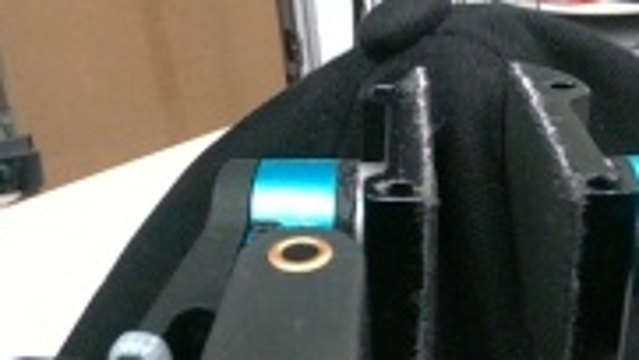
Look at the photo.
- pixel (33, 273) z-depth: 0.60 metres
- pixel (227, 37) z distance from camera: 1.88 metres
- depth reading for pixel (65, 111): 1.75 metres
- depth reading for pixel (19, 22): 1.65 metres
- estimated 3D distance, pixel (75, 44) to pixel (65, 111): 0.15 metres
